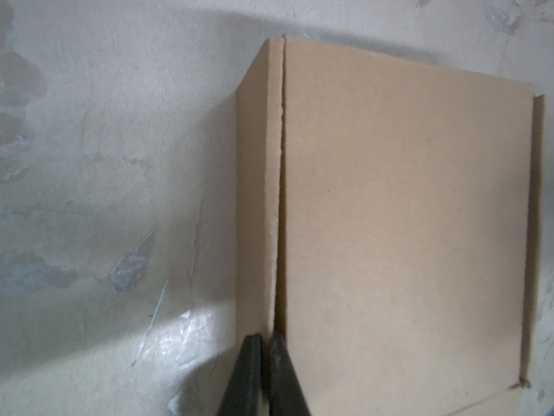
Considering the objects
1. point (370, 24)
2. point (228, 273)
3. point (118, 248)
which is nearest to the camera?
point (118, 248)

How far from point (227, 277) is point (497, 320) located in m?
0.143

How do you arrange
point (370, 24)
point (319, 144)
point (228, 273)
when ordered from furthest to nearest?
point (370, 24), point (228, 273), point (319, 144)

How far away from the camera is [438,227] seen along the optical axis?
0.122m

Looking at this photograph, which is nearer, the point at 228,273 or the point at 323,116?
the point at 323,116

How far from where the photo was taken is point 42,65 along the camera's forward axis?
0.322ft

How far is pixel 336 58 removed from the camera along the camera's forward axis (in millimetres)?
95

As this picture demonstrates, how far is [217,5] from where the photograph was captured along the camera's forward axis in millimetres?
124

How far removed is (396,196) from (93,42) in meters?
0.142

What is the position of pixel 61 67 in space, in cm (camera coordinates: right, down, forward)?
(-8.9, -5.4, 10.1)

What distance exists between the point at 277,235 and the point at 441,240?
0.082 meters

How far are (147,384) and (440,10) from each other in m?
0.282

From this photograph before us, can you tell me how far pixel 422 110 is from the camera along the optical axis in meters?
0.114

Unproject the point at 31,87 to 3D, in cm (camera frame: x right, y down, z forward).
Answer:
(-9.8, -4.5, 9.7)

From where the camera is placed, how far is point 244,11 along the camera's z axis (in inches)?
5.10

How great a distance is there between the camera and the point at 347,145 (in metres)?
0.099

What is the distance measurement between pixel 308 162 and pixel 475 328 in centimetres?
12.1

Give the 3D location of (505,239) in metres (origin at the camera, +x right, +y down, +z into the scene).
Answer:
(0.118, 0.015, 0.141)

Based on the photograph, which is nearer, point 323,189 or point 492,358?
point 323,189

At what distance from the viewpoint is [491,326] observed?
0.463 feet

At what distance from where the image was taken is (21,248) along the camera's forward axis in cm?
10.0

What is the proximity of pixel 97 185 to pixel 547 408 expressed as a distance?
1.453ft

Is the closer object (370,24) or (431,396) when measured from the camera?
(431,396)
